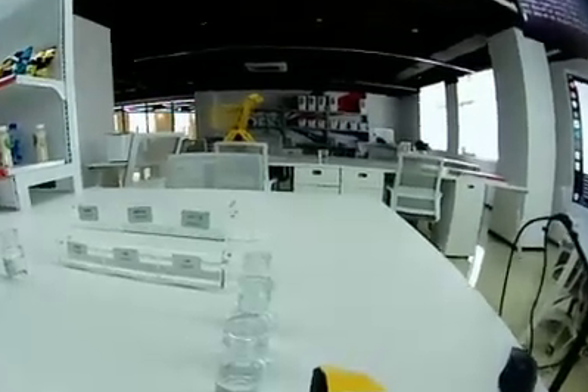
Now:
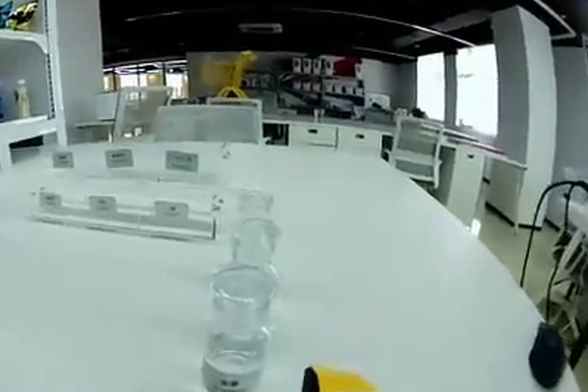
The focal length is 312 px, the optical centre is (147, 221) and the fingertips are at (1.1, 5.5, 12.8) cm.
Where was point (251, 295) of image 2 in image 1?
[251, 336]
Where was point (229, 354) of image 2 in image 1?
[235, 379]
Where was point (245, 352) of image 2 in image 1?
[247, 377]
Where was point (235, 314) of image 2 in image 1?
[237, 349]
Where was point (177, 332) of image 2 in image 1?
[195, 365]
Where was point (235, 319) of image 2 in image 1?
[237, 352]
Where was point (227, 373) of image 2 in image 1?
[233, 391]
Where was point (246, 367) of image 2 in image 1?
[247, 386]
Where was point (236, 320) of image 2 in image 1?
[238, 353]
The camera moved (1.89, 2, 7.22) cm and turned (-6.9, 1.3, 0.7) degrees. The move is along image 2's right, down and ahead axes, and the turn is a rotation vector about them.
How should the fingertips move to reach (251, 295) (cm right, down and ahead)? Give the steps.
Same point in image 1: (251, 336)
Lens distortion: too large to triangulate
Depth by eye ≈ 16.6 cm
Right of the camera ≈ 5.9 cm
Down from the camera ≈ 4.2 cm
Offset = (right, down, depth) - fingertips = (5.9, 4.2, 16.6) - (1.1, 5.5, 12.8) = (4.8, -1.3, 3.8) cm
Is that point where the fingertips would close? no
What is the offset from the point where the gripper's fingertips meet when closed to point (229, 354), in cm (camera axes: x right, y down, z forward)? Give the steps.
Same point in image 1: (235, 379)
Lens distortion: too large to triangulate
Depth by eye ≈ 17.6 cm
Right of the camera ≈ 5.1 cm
Down from the camera ≈ 8.3 cm
Offset = (right, down, depth) - fingertips = (5.1, 8.3, 17.6) - (1.1, 5.5, 12.8) = (4.0, 2.8, 4.8) cm
Is that point where the fingertips would close? no
